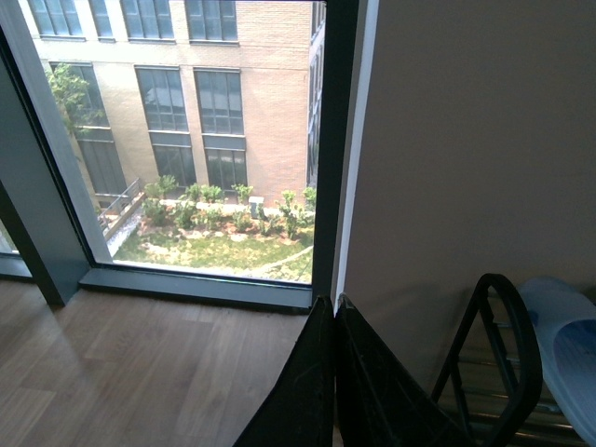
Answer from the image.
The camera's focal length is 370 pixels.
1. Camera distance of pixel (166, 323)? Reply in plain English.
The range from the camera to pixel (166, 323) is 1043 millimetres.
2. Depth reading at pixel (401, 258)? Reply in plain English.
The range from the camera to pixel (401, 258) is 526 millimetres.
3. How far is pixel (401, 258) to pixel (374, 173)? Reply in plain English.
From pixel (401, 258) to pixel (374, 173) it is 140 millimetres.
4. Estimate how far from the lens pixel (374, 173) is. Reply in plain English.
The camera sees pixel (374, 173) at a depth of 457 millimetres.
